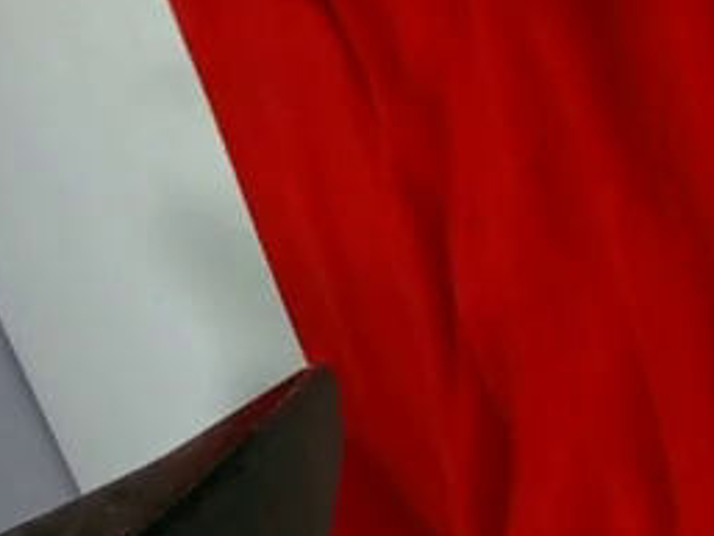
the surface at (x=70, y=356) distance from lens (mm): 727
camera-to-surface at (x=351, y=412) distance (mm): 440
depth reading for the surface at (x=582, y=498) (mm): 339
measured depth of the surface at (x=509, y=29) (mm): 277
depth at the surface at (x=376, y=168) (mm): 353
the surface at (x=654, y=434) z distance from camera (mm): 297
